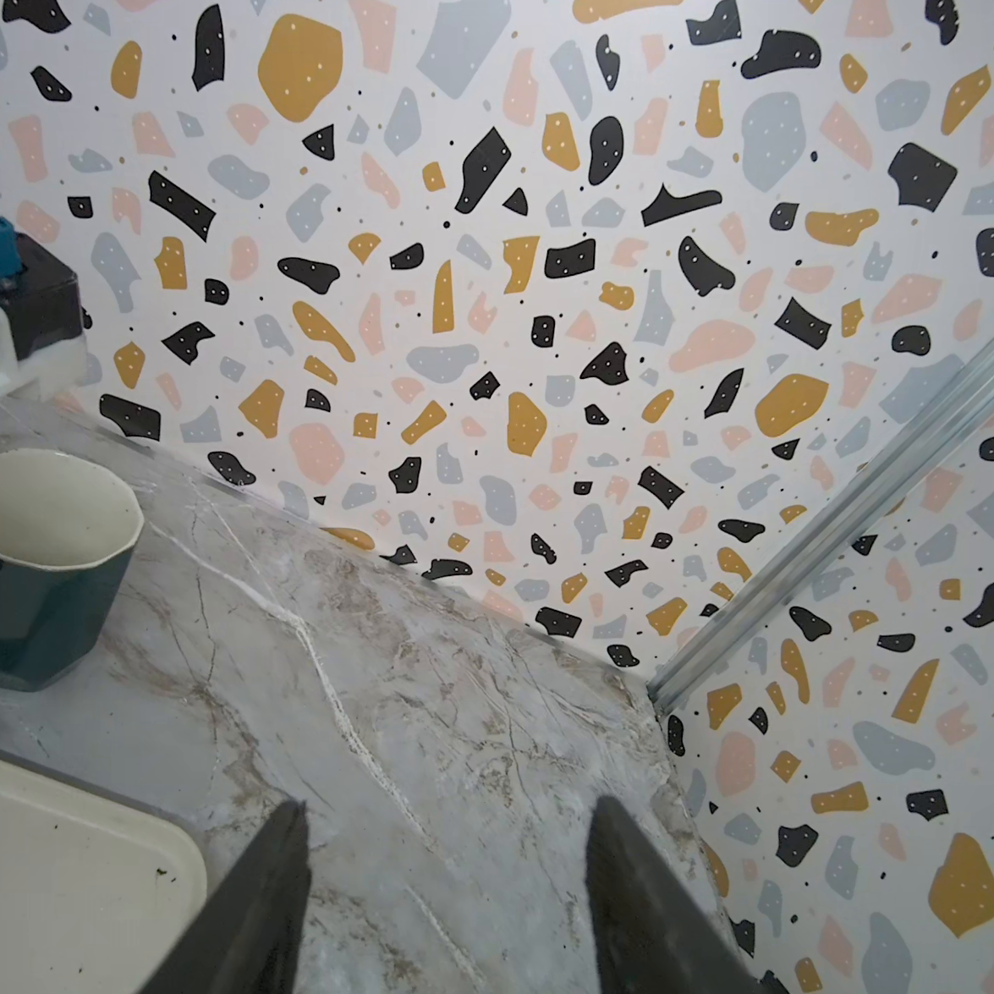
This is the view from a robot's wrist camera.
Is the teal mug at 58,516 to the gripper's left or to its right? left
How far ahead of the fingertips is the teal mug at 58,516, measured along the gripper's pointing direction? 229mm
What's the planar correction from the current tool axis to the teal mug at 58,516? 220mm left, then 66mm down
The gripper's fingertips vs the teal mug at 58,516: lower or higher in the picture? lower
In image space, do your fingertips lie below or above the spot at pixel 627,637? below
